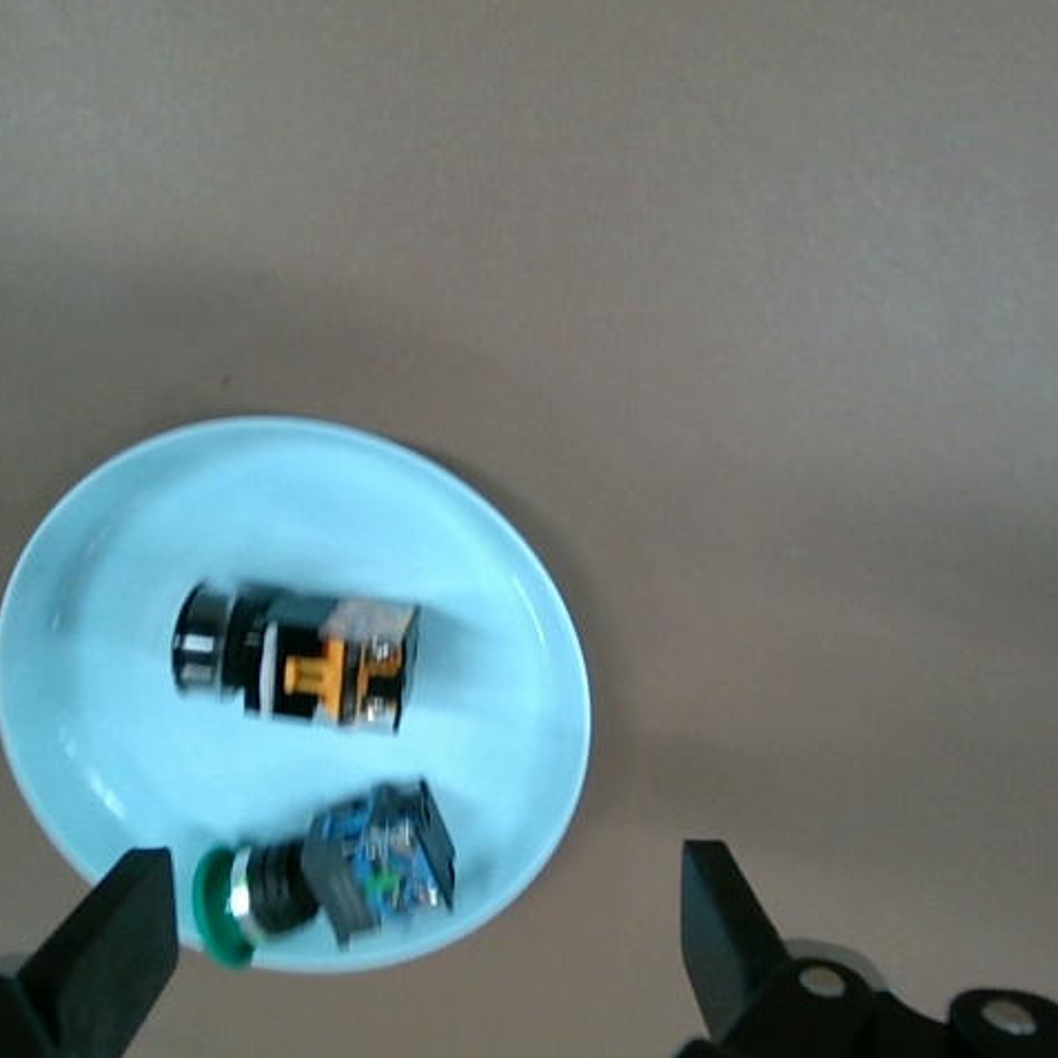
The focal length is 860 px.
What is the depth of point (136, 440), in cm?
26.4
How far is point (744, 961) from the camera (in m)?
0.114
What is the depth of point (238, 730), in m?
0.285
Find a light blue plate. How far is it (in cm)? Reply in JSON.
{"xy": [123, 764], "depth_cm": 28.9}
